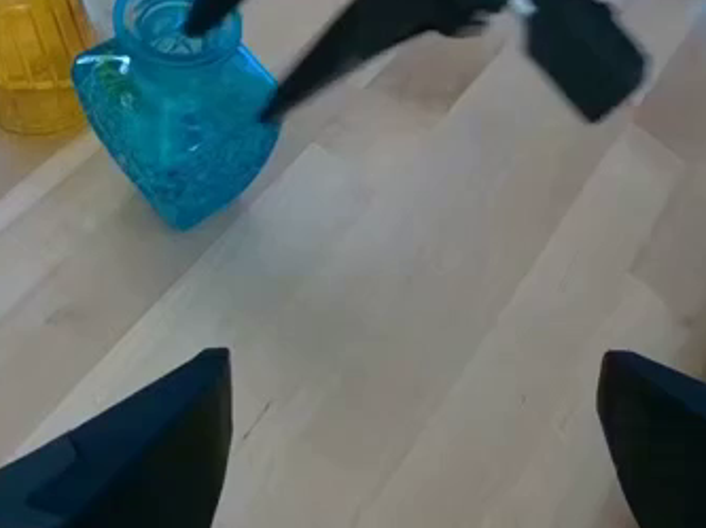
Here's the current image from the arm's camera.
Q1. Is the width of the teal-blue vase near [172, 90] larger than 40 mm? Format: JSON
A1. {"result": true}

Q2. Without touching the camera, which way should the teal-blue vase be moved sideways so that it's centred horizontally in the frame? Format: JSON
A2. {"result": "right"}

